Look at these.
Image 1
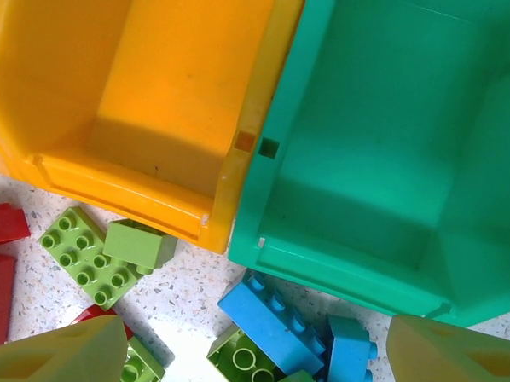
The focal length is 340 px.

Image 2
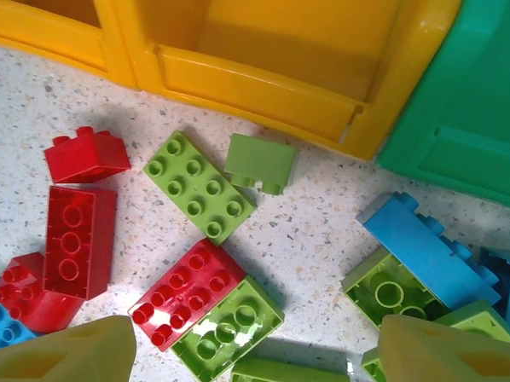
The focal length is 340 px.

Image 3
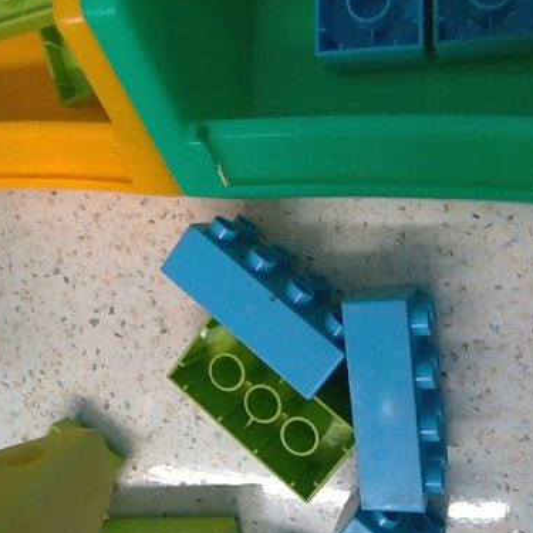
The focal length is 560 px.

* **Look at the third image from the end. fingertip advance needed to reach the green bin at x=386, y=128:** 13.0 cm
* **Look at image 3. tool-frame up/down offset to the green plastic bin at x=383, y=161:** 2.8 cm up
